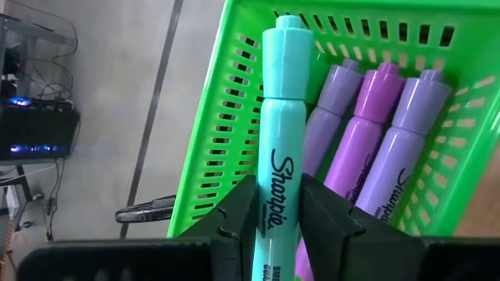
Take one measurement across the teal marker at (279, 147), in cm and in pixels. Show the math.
Physical span ≈ 1.6 cm
Opposite edges: (258, 147), (302, 149)
Apparent span = √((302 − 258)² + (149 − 147)²) = 44 px
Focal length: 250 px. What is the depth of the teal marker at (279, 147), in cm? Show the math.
Depth = focal length × physical span ÷ apparent span = 250 × 1.6 ÷ 44 = 9.1 cm
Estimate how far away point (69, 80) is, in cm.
228.2
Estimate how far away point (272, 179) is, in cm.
9.1
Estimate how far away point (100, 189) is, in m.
1.997
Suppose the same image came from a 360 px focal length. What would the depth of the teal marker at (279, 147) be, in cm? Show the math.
Depth = focal length × physical span ÷ apparent span = 360 × 1.6 ÷ 44 = 13.1 cm
